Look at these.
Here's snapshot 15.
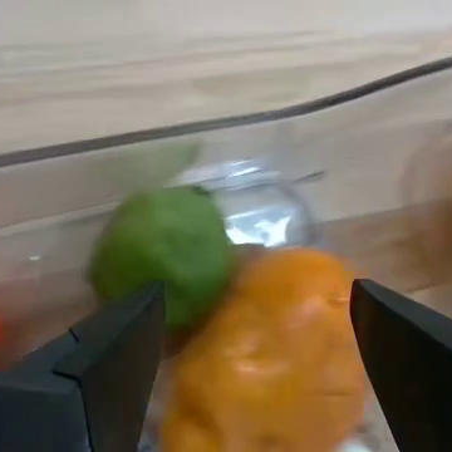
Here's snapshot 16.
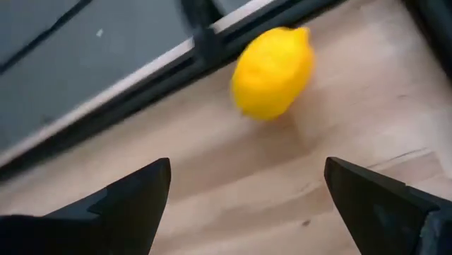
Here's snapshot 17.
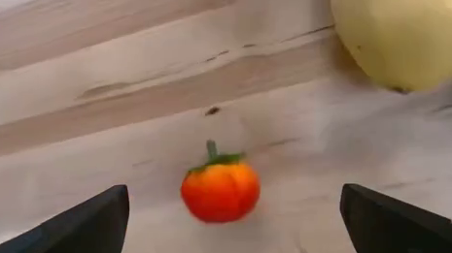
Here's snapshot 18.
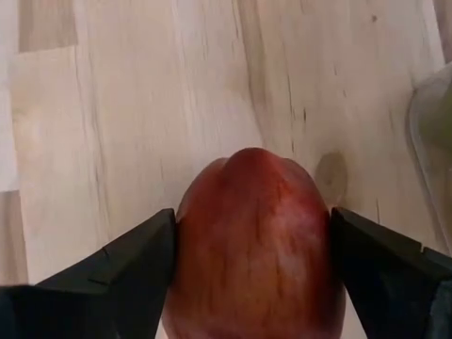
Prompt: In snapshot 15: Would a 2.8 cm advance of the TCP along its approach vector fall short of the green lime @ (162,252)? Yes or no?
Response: No.

